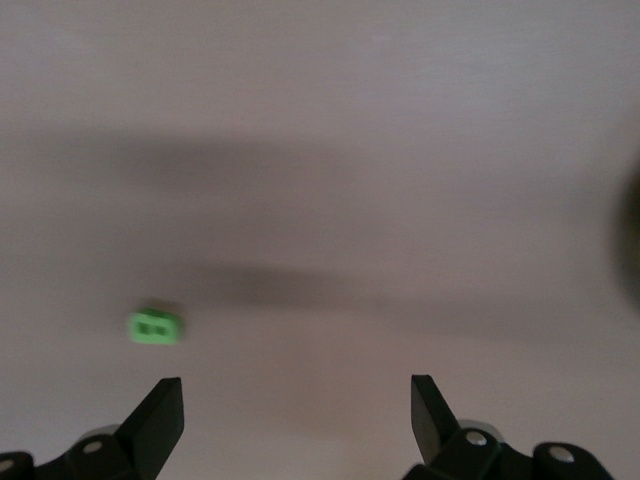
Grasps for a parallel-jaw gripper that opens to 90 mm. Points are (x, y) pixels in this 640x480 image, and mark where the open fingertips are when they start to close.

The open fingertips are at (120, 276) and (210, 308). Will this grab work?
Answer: No

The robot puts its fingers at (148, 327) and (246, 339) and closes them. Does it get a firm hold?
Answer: No

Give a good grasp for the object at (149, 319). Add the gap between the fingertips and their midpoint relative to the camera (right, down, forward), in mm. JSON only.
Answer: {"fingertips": [[156, 297], [156, 350]], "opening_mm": 45, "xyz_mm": [-122, 61, 283]}

